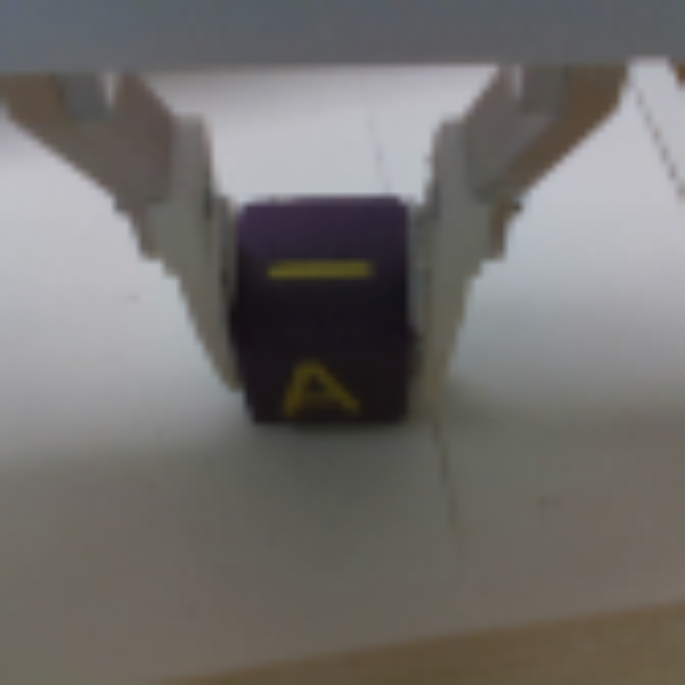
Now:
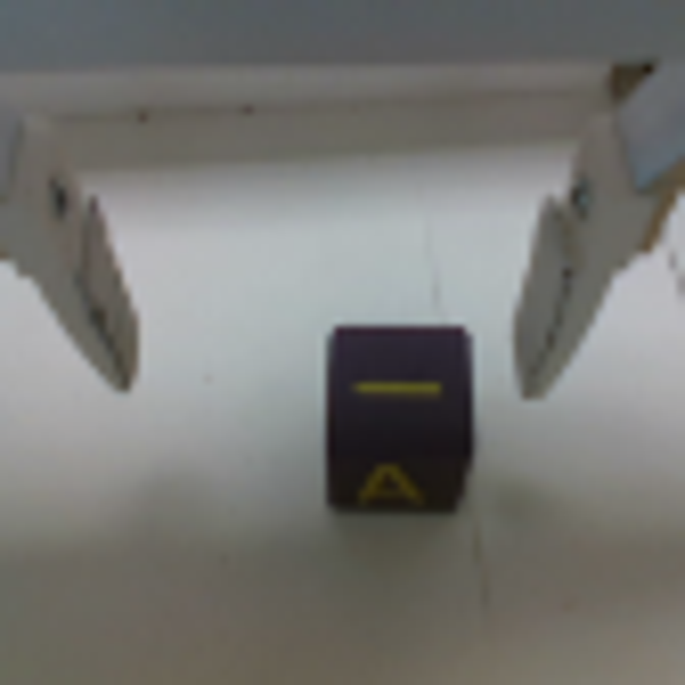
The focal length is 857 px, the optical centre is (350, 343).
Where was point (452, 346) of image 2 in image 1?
[386, 218]
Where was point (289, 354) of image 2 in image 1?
hidden
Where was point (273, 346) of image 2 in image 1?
hidden
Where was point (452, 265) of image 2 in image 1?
[406, 156]
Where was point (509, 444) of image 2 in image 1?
[475, 348]
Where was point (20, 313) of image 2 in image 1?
out of view
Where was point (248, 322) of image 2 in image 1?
hidden
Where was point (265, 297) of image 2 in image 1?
hidden
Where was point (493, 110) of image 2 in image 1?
out of view
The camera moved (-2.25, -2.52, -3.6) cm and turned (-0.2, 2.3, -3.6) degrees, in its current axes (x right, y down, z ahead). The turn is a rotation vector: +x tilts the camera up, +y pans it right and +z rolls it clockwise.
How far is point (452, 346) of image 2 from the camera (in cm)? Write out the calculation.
Same point in image 1: (386, 218)
Lens distortion: small
With the camera's turn undone = (386, 218) rotated by (0.2, -2.3, 3.6) degrees = (359, 217)
Shift in y = 217 − 346 = -129 px
Pixels from centre = 217 − 343 = -126 px
Depth = (focal length × move down − pixels from centre × move ahead) ÷ shift = (857 × (-2.52) − (-126) × (-3.6)) ÷ (-129) = (-2159.64 − 453.6) ÷ (-129) = -2613.24 ÷ (-129) = 20.3 cm
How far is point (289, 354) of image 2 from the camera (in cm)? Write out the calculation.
Same point in image 1: hidden, so can't triangulate
Estimated depth ≈ 24.5 cm
